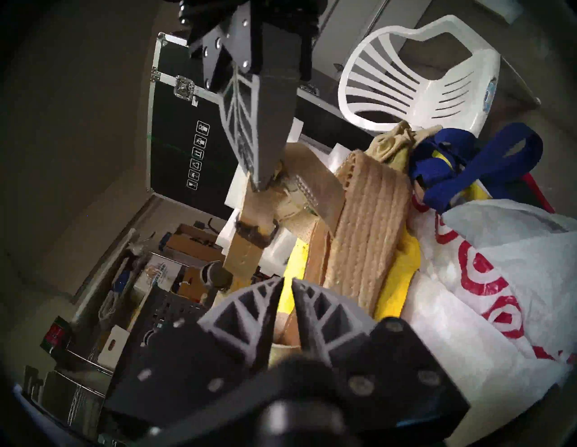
<question>Quick check: how far is the jute sole at 368,219 from pixel 218,267?</question>
<answer>~0.28m</answer>
<question>Find which of pixel 132,124 and the jute sole at 368,219 lies farther from the camera.</question>
<answer>pixel 132,124</answer>
<question>Estimate how far from the lens pixel 104,82 is.</question>
<answer>~2.02m</answer>
<question>Compare the depth of pixel 191,180 and pixel 218,267; which is closer to the camera?</question>
<answer>pixel 218,267</answer>
<question>When you look at this picture and think about how far things are from the camera, which would you say is nearer, pixel 180,212 or pixel 273,163?</question>
<answer>pixel 273,163</answer>
<question>Need depth of pixel 133,36 from the camera.</question>
<answer>~2.05m</answer>
<question>Length of the straight line joining pixel 104,82 and pixel 132,124?</question>
<answer>~0.81m</answer>
